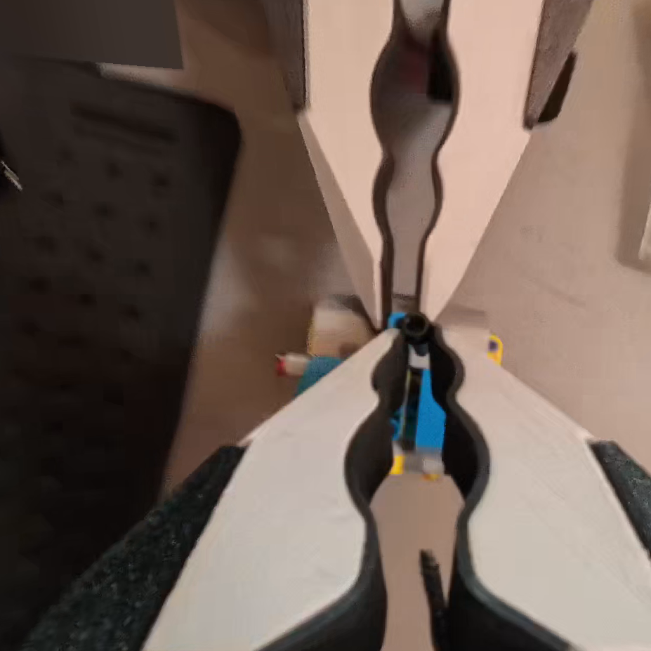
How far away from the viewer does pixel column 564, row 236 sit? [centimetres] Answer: Approximately 27.9 centimetres.
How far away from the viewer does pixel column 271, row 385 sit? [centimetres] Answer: Approximately 30.2 centimetres.
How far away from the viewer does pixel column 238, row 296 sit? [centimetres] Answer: Approximately 30.9 centimetres.
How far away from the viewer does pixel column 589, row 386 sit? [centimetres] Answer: Approximately 26.9 centimetres.
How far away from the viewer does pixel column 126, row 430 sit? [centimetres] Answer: Approximately 29.5 centimetres.
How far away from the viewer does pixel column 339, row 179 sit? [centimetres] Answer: Approximately 16.6 centimetres.
